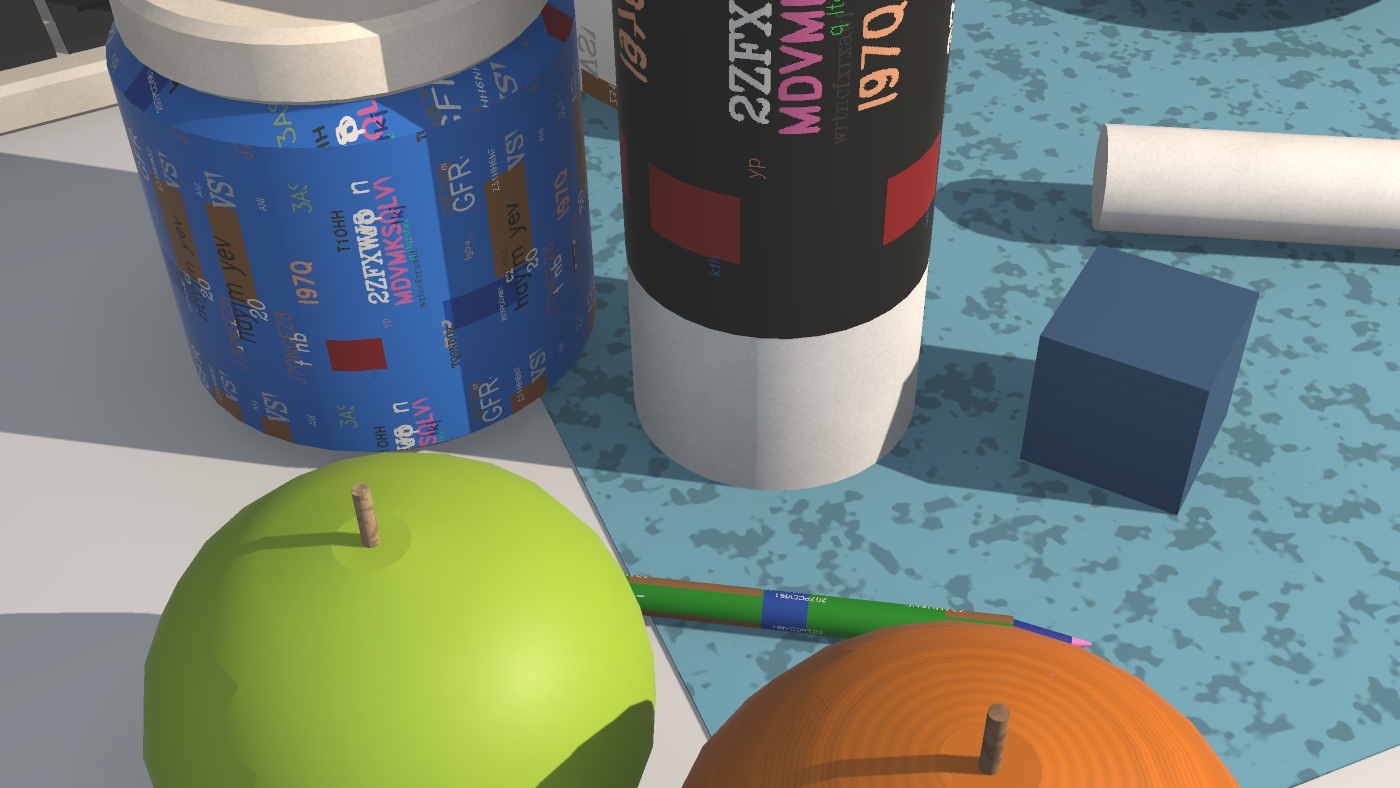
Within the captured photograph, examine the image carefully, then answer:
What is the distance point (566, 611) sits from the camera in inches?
9.06

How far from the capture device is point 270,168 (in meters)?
0.288

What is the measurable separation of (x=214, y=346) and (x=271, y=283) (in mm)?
30

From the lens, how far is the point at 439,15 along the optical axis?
28.1cm

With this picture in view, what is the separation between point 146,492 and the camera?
0.335 metres

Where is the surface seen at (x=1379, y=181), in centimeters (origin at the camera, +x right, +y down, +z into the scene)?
(15.2, -4.8, 37.0)

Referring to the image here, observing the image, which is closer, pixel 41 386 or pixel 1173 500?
pixel 1173 500

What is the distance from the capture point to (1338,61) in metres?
0.450

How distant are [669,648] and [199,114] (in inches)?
4.97

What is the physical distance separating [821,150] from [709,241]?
28 millimetres

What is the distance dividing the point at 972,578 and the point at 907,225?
6.9 cm

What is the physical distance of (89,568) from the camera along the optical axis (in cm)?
32.0

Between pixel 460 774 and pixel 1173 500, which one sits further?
pixel 1173 500

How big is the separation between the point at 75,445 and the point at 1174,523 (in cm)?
22.5

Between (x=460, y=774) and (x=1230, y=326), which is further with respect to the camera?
(x=1230, y=326)

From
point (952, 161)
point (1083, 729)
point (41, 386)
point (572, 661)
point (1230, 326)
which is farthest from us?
point (952, 161)

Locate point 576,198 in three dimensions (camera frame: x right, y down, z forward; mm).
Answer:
(-25, -39, 333)

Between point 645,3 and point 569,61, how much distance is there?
0.046 m

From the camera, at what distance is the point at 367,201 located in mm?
293

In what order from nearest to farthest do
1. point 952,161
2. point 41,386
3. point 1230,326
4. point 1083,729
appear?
1. point 1083,729
2. point 1230,326
3. point 41,386
4. point 952,161

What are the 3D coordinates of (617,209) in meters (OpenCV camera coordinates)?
(-0.020, -0.045, 0.404)

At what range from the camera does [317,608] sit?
22.1cm

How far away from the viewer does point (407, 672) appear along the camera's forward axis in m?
0.217
